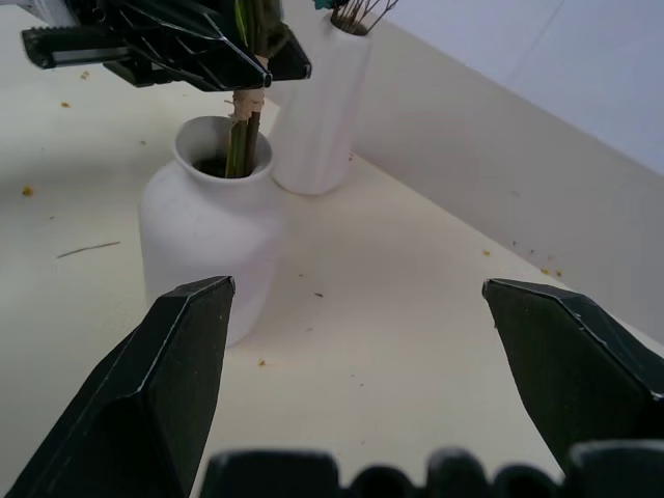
Looking at the tall slim white vase at pixel (x=312, y=132), how wide is it in millimetres? Probably around 63 millimeters.
If you measured the tall slim white vase at pixel (x=312, y=132) with a tape, what would you get along its longest side in millimetres? I'd say 148 millimeters.
